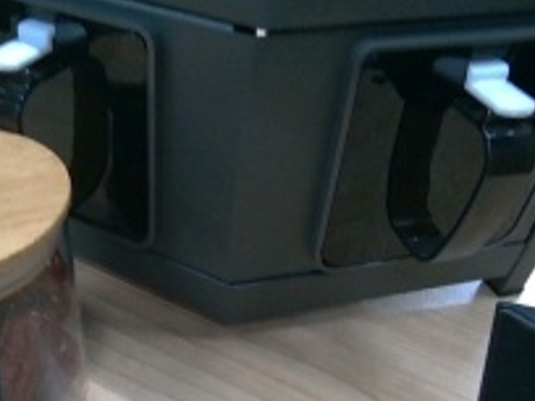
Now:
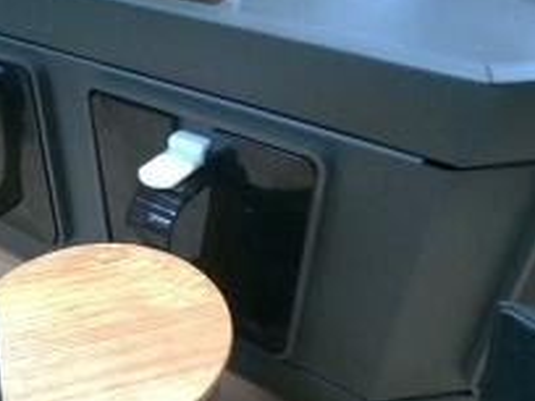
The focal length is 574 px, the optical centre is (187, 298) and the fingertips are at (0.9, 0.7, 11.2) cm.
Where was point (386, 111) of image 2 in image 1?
out of view
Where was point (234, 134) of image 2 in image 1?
[76, 19]
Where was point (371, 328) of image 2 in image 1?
[219, 207]
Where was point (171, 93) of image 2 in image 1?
out of view
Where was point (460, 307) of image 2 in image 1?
[293, 180]
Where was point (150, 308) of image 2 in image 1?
out of view
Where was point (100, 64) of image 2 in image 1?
out of view
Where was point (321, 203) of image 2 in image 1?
[155, 79]
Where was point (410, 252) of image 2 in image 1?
[238, 123]
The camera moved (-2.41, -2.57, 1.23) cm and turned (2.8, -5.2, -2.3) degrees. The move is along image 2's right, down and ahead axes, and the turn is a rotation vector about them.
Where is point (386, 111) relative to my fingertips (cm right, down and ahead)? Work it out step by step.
Match in image 1: out of view, so can't triangulate
Depth by eye: about 11.7 cm
Right of the camera = (x - centre x) * depth / focal length = (386 - 187) * 11.7 / 574 = 4.1 cm
Down from the camera = (y - centre y) * depth / focal length = (111 - 298) * 11.7 / 574 = -3.8 cm
From the fingertips = (right, down, depth) - fingertips = (4.1, -3.8, 11.7) - (0.9, 0.7, 11.2) = (3.2, -4.5, 0.5) cm
Between the fingers? no
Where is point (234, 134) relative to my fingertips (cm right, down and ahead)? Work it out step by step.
Match in image 1: (76, 19)
Lens distortion: small
With the camera's turn undone = (76, 19) rotated by (-2.8, 5.2, 2.3) degrees = (141, 53)
Shift in x = 141 - 234 = -93 px
Pixels from centre = 141 - 187 = -46 px
Depth = (focal length * move right - pixels from centre * move ahead) / shift = (574 * (-2.41) - (-46) * 1.23) / (-93) = (-1383.34 - (-56.58)) / (-93) = -1326.76 / (-93) = 14.3 cm
Right of the camera = (x - centre x) * depth / focal length = (234 - 187) * 14.3 / 574 = 1.2 cm
Down from the camera = (y - centre y) * depth / focal length = (134 - 298) * 14.3 / 574 = -4.1 cm
From the fingertips = (right, down, depth) - fingertips = (1.2, -4.1, 14.3) - (0.9, 0.7, 11.2) = (0.3, -4.8, 3.1) cm
Between the fingers? no
